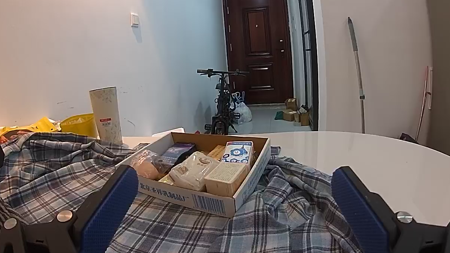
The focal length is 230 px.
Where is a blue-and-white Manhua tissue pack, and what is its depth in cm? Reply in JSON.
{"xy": [238, 151], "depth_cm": 38.7}
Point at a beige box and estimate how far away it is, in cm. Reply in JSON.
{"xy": [226, 177], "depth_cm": 29.8}
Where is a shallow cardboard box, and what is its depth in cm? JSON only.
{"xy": [196, 200], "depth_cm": 29.7}
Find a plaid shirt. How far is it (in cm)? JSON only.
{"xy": [218, 247], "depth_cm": 21.0}
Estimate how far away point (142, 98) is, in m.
1.524
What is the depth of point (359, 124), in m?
1.464
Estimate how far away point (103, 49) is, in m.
1.115
